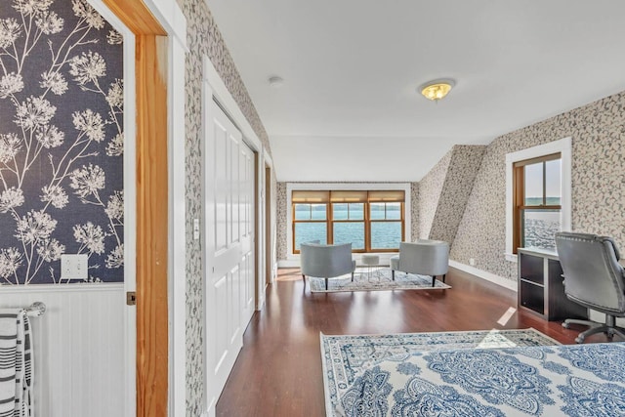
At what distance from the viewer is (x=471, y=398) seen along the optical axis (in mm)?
917

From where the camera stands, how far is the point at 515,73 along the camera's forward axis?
2.34 m

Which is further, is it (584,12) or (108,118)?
(584,12)

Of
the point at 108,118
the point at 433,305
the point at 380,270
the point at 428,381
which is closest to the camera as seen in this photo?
the point at 428,381

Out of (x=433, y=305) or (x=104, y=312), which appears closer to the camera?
(x=104, y=312)

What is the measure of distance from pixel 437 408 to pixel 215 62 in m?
2.03

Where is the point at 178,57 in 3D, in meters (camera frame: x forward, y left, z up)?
(1.16, 0.57, 0.64)

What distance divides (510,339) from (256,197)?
9.93ft

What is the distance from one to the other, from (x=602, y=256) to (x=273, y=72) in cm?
316

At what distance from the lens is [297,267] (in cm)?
594

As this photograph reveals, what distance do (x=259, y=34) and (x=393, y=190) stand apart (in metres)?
5.11

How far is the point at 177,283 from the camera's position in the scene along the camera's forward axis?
45.2 inches

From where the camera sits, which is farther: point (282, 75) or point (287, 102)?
point (287, 102)

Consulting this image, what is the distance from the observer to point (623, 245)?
277 centimetres

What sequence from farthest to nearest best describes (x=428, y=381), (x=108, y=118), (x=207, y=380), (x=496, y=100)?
(x=496, y=100)
(x=207, y=380)
(x=108, y=118)
(x=428, y=381)

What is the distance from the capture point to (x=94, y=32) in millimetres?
1209

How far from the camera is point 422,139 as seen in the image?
16.0ft

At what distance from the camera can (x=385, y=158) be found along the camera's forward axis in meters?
5.39

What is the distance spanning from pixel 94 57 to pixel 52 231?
0.79 m

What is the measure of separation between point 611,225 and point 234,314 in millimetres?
3912

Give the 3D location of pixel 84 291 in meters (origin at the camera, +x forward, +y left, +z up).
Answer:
(1.21, 1.00, -0.36)

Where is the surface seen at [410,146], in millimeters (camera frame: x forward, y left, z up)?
(5051, -1802, 1129)

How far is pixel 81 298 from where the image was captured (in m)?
1.21
